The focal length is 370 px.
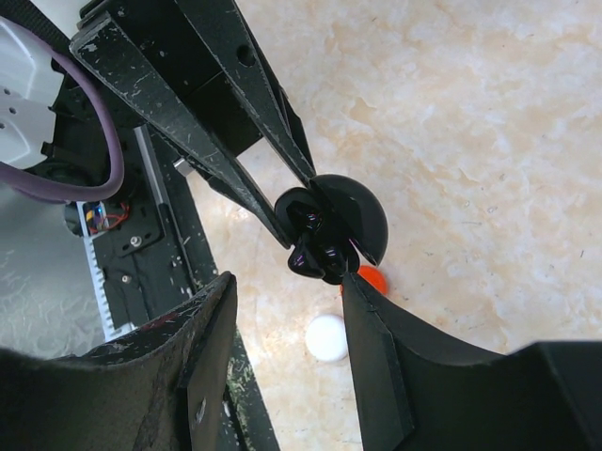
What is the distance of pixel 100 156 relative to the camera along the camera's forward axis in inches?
16.28

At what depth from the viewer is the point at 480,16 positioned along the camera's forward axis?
0.443 metres

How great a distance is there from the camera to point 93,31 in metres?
0.141

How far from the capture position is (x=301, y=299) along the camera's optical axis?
41.6 cm

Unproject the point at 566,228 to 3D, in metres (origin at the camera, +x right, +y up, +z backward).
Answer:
(0.266, 0.000, -0.365)

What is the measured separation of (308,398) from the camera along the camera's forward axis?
0.389 metres

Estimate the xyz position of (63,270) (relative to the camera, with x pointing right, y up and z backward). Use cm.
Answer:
(-32.7, -5.7, -50.3)

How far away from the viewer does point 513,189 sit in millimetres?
387

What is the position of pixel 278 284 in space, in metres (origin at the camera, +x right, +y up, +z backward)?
(-0.025, -0.064, -0.427)

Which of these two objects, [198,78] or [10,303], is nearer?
[198,78]

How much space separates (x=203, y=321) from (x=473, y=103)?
427 millimetres

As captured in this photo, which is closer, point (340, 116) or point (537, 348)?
point (537, 348)

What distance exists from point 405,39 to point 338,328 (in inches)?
14.28

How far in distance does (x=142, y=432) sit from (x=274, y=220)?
11.4 centimetres

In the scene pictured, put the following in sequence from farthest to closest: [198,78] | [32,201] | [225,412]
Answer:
[32,201], [225,412], [198,78]

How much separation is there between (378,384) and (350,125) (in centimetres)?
40.2

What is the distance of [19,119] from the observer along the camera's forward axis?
1.105ft

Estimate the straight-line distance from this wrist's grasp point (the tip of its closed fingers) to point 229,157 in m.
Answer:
0.061

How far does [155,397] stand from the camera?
0.199ft

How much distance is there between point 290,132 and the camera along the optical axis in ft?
0.565

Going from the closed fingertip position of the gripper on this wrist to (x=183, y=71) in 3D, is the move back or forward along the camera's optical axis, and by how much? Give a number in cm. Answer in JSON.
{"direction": "forward", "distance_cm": 2.6}

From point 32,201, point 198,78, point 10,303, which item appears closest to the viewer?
point 198,78

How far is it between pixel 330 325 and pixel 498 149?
0.865 ft

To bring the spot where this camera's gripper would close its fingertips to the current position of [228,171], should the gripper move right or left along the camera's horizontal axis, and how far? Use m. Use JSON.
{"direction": "left", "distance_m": 0.029}

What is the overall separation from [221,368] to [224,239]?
1.158 ft

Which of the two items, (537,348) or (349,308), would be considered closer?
(537,348)

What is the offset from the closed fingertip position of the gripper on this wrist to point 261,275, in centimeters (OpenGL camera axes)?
(-4.3, -3.5, -28.6)
